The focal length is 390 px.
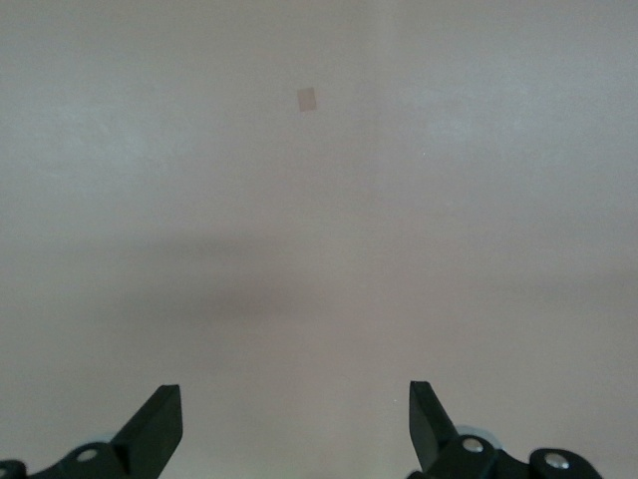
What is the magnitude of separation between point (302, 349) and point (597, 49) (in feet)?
1.885

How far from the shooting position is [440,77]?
510 millimetres

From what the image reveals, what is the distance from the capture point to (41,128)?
0.554m

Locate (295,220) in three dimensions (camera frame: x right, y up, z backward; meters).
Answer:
(-0.038, 0.034, -0.560)

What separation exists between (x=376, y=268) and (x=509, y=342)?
0.231 meters

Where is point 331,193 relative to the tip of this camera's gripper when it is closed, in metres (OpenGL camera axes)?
(0.024, 0.134, -0.385)

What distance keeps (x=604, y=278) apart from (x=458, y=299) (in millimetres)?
208

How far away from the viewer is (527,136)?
518 mm

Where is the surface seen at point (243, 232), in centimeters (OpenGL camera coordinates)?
(-11.5, 1.7, -56.8)

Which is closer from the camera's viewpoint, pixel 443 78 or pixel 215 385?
pixel 443 78

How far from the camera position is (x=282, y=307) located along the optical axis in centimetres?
58.8

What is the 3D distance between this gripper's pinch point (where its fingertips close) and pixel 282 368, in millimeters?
466

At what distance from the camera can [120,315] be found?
0.605m

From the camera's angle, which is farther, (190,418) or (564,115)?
(190,418)

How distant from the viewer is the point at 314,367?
0.604m

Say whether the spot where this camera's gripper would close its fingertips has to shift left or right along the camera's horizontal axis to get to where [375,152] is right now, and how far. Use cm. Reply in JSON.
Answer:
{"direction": "right", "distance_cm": 8.4}

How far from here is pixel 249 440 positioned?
25.06 inches

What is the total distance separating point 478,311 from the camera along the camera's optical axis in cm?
57.0

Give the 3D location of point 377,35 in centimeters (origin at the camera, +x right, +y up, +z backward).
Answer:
(7.3, 27.4, -50.5)

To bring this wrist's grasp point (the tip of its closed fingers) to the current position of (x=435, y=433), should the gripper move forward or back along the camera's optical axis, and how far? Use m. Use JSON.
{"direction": "back", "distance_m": 0.050}

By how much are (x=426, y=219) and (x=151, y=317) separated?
1.463ft

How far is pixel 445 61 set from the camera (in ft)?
1.661

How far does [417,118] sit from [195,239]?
360 mm

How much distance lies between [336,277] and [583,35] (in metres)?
0.453
